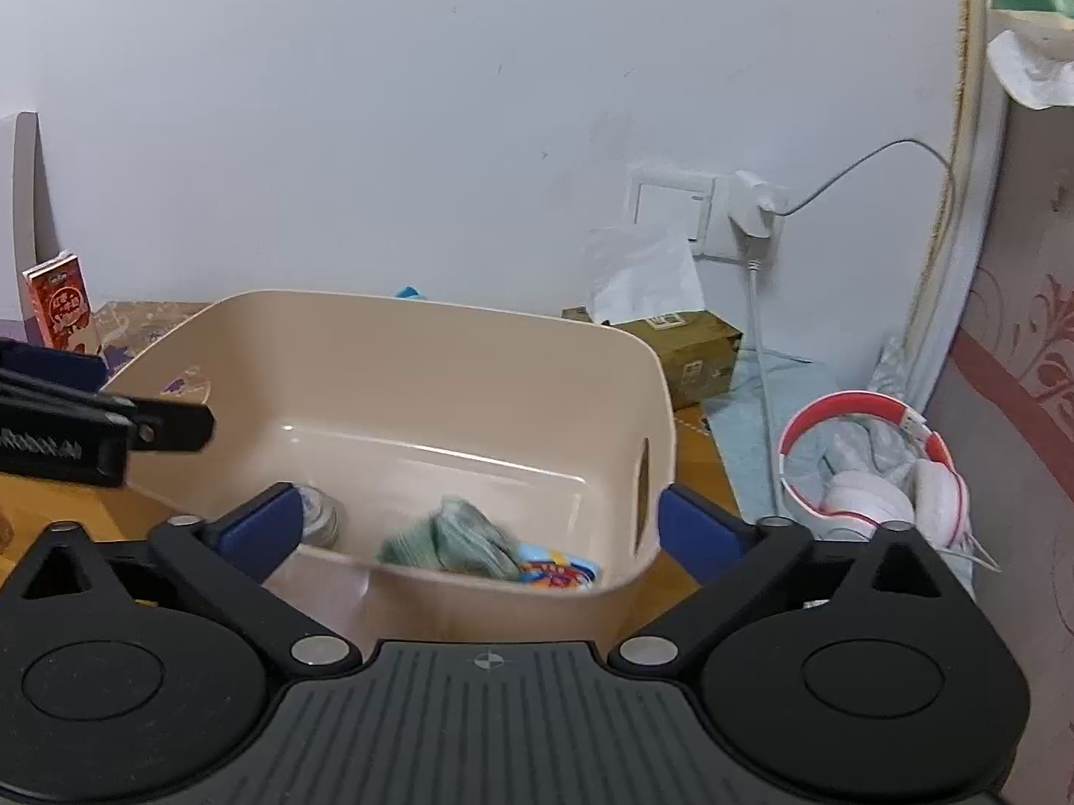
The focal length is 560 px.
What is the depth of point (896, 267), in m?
0.532
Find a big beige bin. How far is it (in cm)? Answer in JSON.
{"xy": [395, 406], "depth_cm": 40.0}
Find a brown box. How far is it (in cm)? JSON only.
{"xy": [693, 345], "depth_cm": 43.5}
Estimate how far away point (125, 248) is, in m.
0.628
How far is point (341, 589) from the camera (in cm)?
18.9
